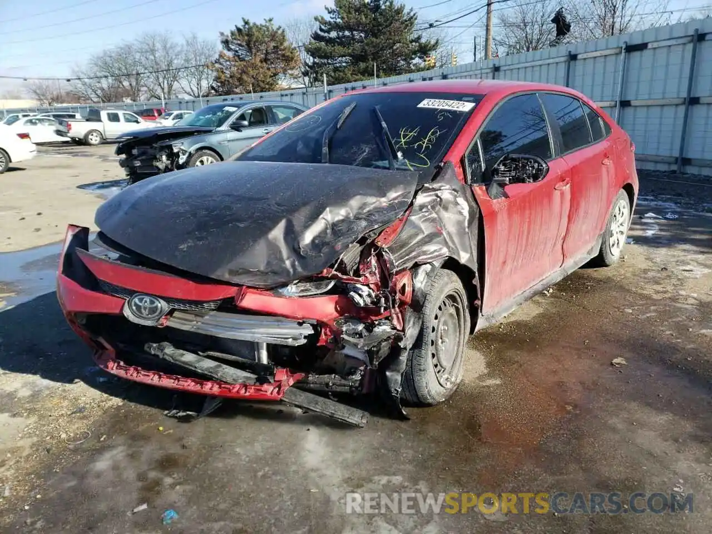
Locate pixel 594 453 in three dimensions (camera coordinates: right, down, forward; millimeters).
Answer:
(1156, 903, 2730)

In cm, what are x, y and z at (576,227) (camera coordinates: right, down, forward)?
(175, -31, 446)

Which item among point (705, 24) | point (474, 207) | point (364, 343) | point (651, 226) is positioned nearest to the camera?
point (364, 343)

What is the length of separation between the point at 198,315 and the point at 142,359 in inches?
22.5

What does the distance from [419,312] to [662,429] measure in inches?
56.8

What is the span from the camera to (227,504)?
2395 mm

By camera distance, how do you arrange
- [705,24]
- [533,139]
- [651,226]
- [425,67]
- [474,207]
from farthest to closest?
1. [425,67]
2. [705,24]
3. [651,226]
4. [533,139]
5. [474,207]

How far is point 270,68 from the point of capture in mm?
50625

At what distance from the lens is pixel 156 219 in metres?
2.89

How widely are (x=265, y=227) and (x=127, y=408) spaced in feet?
4.63

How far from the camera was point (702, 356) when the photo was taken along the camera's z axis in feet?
12.2

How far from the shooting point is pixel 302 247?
102 inches

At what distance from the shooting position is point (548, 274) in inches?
167

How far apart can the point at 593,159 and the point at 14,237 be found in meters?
6.98

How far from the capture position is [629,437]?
2852 mm

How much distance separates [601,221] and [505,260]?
6.45 ft

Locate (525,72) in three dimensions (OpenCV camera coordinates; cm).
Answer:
(421, -483, 1398)

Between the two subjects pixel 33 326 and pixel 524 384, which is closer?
pixel 524 384

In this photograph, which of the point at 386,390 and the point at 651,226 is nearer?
the point at 386,390

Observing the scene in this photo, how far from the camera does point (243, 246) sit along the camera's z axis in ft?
8.49

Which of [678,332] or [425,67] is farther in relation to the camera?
[425,67]

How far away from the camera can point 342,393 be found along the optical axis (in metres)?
2.88

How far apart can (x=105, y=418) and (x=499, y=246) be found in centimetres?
245
